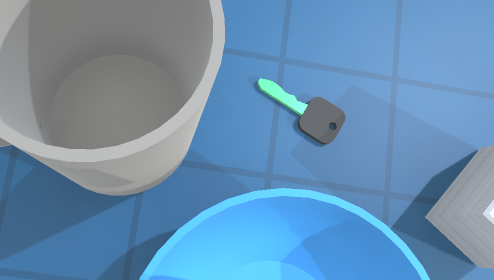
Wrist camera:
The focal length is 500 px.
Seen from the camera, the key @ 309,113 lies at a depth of 0.241 metres.
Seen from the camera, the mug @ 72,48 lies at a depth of 0.204 metres.
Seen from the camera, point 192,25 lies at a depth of 0.157 metres.
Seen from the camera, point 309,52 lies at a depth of 0.251 metres.
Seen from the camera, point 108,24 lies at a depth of 0.196 metres.
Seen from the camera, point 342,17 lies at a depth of 0.257 metres.
